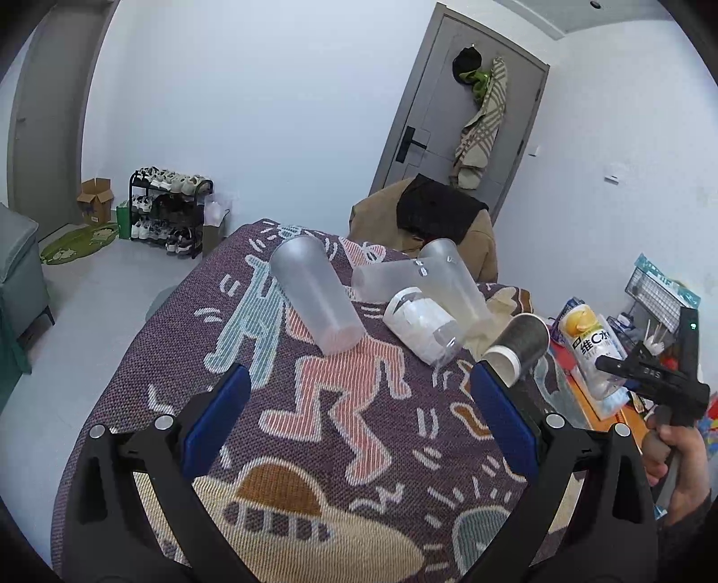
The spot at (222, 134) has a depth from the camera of 1450 millimeters.
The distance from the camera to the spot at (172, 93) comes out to 1227 millimeters.
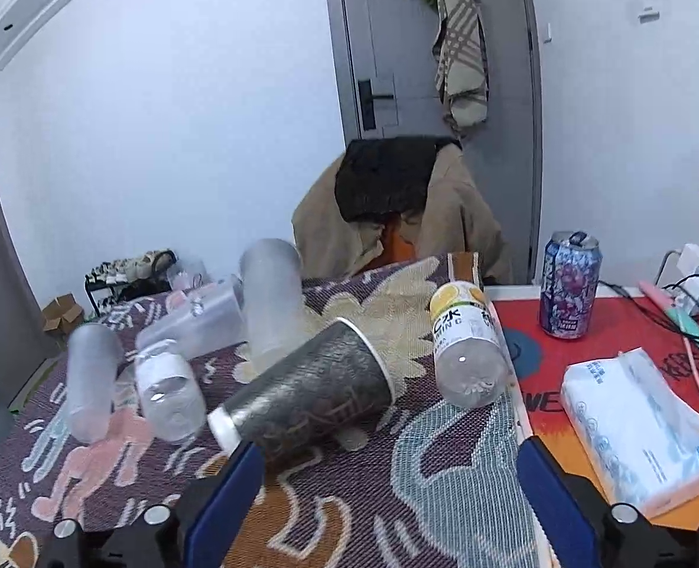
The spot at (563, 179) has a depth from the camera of 1293 millimeters.
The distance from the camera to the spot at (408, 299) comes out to 442 millimeters.
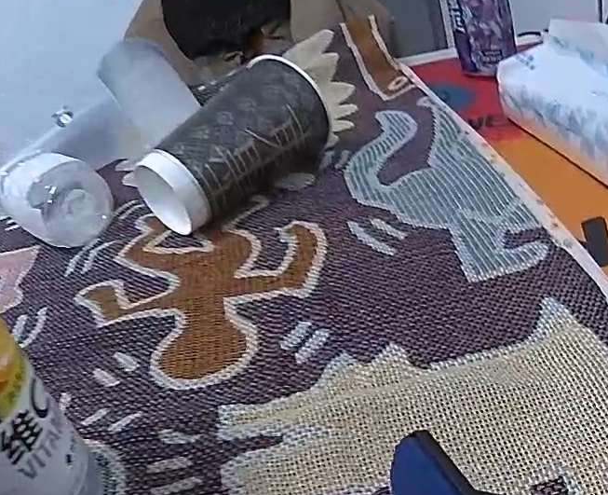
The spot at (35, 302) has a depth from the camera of 376 millimeters.
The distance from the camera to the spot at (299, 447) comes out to 231 millimeters.
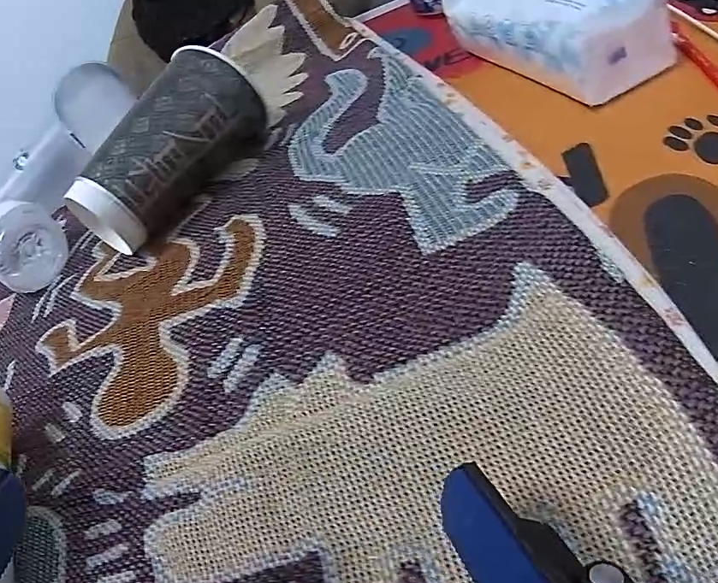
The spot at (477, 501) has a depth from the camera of 104 millimeters.
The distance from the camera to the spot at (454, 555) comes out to 138 millimeters.
